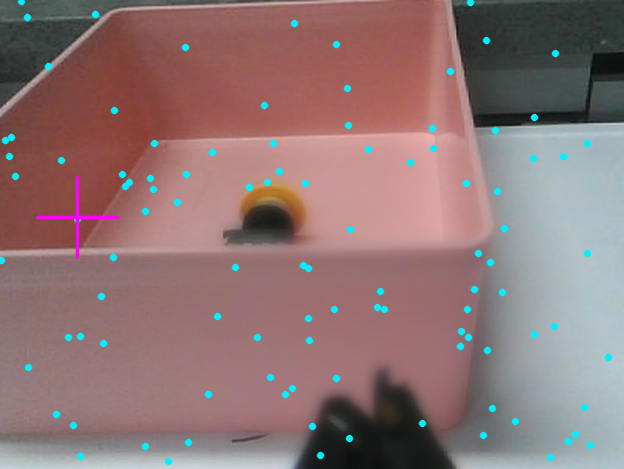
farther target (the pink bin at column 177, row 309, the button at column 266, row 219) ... The button
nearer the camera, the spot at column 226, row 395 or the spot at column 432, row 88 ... The spot at column 226, row 395
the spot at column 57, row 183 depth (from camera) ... 445mm
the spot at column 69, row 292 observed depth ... 289mm
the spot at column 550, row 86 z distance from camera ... 570mm
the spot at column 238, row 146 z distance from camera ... 571mm
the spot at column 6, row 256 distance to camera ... 280mm
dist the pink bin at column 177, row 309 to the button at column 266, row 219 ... 140mm
